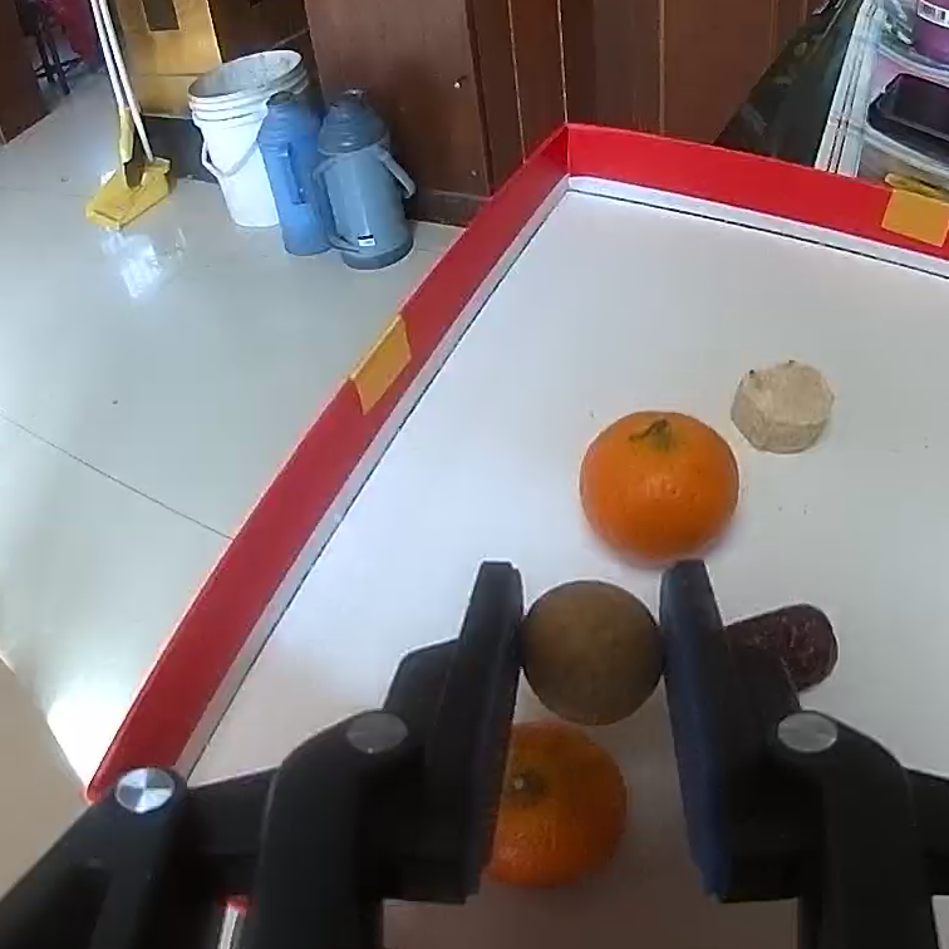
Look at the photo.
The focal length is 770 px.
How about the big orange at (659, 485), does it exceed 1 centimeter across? yes
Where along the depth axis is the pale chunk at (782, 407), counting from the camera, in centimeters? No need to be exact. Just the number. 20
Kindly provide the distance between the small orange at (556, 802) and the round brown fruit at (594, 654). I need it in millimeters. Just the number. 31
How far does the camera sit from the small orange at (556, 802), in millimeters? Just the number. 114
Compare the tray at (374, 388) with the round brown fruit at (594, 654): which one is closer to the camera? round brown fruit
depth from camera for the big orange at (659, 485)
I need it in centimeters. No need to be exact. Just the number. 16
